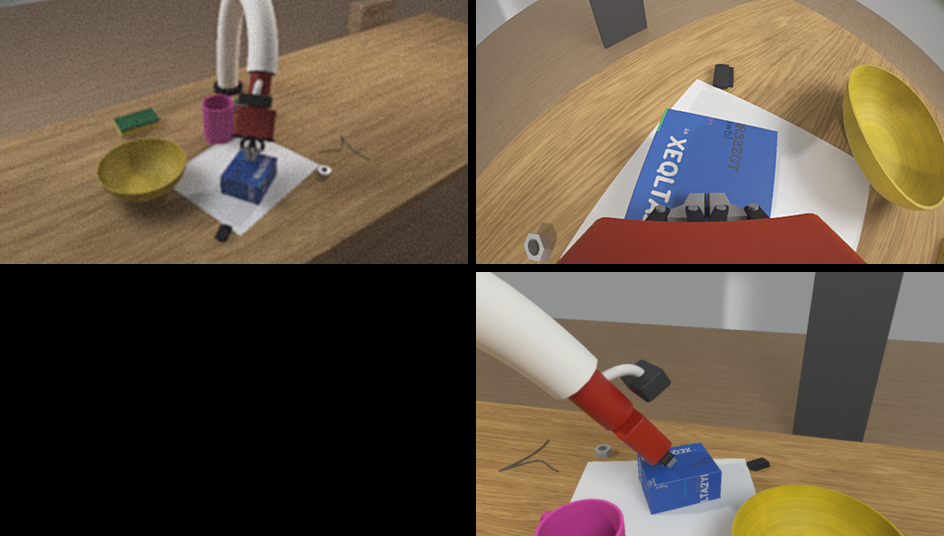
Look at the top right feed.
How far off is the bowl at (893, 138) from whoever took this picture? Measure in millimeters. 207 millimeters.
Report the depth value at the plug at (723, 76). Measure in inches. 9 inches.
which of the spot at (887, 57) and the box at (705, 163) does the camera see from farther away The spot at (887, 57).
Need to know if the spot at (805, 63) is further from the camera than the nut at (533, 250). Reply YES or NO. YES.
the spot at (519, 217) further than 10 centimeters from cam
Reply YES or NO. YES.
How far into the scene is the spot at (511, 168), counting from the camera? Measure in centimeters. 17 centimeters.
